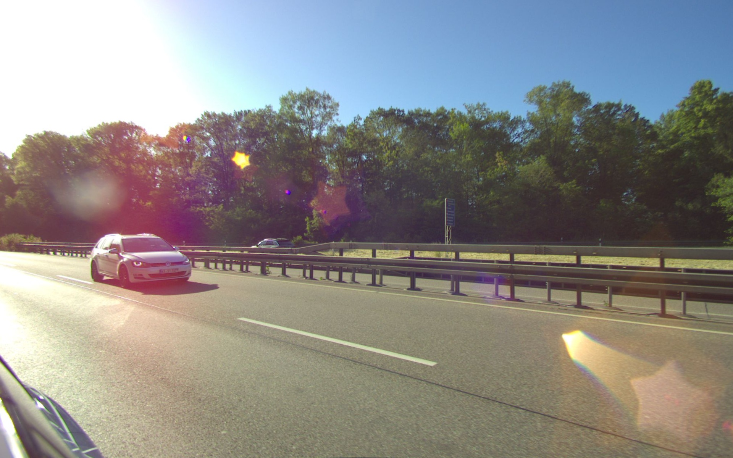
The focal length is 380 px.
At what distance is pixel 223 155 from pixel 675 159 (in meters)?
80.0

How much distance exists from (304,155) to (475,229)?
34387 millimetres

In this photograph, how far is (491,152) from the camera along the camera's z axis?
258 ft

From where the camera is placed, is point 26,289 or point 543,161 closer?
point 26,289

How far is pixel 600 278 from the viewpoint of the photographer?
23.3 feet

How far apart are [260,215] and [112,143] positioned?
32.3 metres

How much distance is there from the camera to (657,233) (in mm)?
44962

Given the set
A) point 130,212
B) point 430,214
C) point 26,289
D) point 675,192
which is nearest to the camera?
point 26,289

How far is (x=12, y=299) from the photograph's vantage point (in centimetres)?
911

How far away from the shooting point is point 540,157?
53969mm

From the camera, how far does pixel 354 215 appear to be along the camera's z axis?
57.4 meters

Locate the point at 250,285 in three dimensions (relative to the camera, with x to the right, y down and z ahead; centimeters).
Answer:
(-320, 162, 1104)

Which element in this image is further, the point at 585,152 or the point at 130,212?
the point at 130,212

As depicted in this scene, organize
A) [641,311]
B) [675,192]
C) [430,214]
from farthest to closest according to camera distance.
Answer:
[675,192], [430,214], [641,311]

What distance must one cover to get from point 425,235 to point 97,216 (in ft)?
211

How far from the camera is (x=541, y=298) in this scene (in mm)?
11309

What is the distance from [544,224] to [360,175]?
3354cm

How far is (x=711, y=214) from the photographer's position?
146ft

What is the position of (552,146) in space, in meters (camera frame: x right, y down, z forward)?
(32.87, -13.56, 65.23)

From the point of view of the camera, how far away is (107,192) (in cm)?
7858

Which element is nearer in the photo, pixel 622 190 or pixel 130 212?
pixel 622 190

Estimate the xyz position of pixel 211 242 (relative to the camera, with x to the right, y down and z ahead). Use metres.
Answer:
(-24.94, 2.32, 63.61)

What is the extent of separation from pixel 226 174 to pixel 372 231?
127 feet
